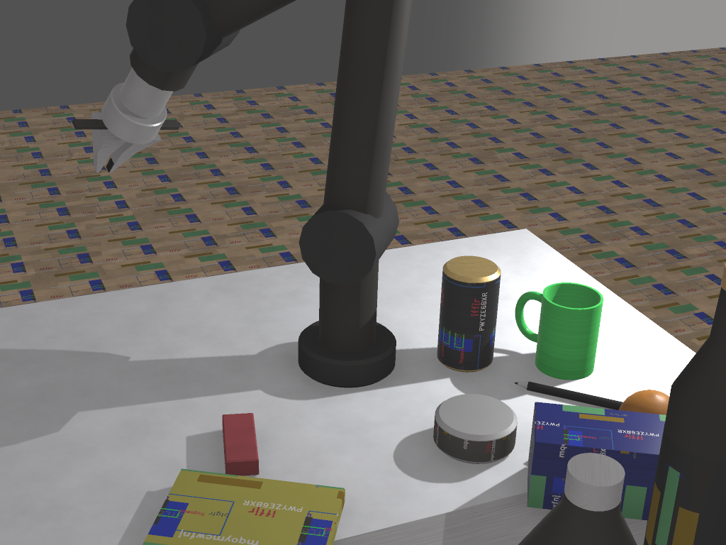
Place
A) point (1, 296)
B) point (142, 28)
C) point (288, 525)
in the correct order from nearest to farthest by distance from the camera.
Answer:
point (288, 525)
point (142, 28)
point (1, 296)

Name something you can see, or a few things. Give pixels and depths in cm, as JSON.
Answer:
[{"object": "box", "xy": [595, 436], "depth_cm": 102.9}, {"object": "block", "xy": [240, 444], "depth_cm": 109.9}]

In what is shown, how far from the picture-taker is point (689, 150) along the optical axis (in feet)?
15.849

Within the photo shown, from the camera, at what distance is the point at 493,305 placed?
4.088 feet

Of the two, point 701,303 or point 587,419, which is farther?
point 701,303

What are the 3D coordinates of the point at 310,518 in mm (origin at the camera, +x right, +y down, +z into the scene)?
(-48, 224, 1003)

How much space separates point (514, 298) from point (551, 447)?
45.3cm

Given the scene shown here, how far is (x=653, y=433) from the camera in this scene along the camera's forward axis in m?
1.036

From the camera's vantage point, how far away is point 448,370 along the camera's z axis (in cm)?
128.0

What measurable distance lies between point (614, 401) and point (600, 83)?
478.3cm

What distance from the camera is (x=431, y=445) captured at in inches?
44.94

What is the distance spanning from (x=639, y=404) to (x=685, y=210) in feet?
10.656

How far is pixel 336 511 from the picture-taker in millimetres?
1014

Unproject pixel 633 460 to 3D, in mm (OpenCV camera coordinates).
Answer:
(248, 173, 1011)

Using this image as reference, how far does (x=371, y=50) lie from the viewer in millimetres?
1086

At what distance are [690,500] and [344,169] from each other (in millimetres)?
481

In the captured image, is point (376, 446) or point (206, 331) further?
point (206, 331)

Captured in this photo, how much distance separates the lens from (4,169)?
14.316 feet
